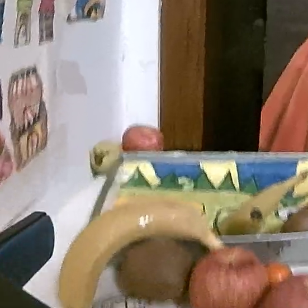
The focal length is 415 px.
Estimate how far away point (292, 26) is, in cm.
86.9
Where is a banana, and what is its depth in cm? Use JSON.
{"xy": [122, 232], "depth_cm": 34.7}
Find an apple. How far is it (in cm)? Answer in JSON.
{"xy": [142, 137], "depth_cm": 66.7}
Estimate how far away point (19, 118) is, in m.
0.409
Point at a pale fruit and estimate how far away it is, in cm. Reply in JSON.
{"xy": [105, 157], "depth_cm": 60.0}
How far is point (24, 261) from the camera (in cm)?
11.4
